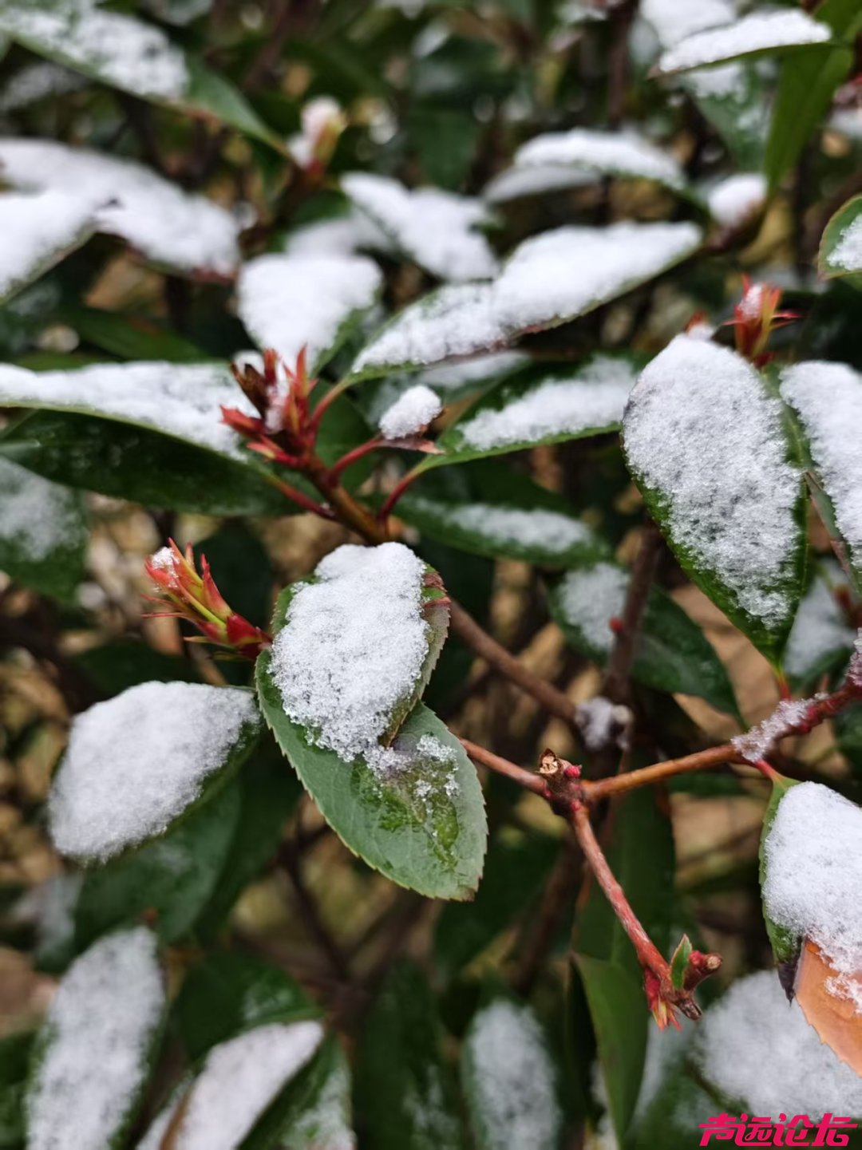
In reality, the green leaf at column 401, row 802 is 2.6 centimeters wide.
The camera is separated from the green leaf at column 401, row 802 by 21.4 centimeters.
